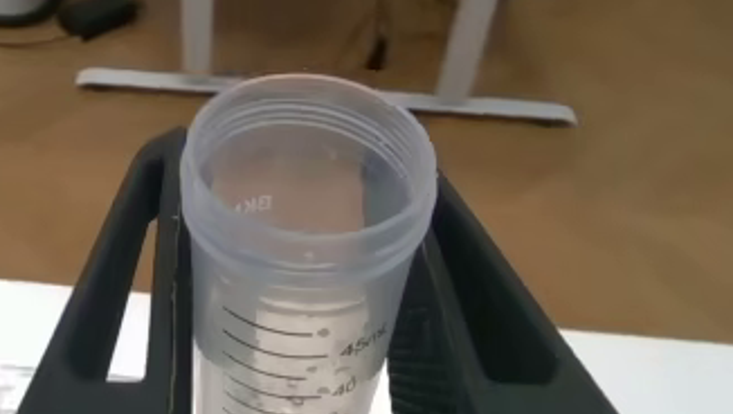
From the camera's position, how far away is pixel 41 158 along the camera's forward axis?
1482 millimetres

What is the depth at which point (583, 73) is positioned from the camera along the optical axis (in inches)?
79.69

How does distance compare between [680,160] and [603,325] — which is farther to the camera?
[680,160]

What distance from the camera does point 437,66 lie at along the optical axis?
1961mm

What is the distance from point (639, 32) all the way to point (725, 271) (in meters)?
0.909

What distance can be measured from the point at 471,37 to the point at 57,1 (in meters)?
1.142

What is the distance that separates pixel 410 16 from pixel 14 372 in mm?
1909

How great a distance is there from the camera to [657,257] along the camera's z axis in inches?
61.27

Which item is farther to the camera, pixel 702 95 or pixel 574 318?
pixel 702 95

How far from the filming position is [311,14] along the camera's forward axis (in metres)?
2.071

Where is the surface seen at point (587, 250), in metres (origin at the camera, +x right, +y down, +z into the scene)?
(0.423, 0.085, 1.542)

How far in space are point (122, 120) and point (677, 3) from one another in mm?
1709

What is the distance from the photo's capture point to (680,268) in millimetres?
1544

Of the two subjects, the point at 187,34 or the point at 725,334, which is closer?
the point at 725,334

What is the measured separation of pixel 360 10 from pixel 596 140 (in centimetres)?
74.8

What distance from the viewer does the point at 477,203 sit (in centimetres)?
159.4

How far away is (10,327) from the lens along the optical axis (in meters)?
0.377

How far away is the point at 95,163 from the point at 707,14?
72.40 inches

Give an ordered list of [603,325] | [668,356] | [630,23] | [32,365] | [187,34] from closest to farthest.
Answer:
[32,365]
[668,356]
[603,325]
[187,34]
[630,23]

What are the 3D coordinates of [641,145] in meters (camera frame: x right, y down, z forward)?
(0.621, -0.144, 1.831)

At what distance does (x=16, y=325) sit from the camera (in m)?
0.379

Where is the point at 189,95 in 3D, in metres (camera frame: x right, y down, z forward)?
(-0.427, -0.269, 1.717)

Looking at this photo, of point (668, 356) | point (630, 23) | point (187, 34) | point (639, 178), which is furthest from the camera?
point (630, 23)
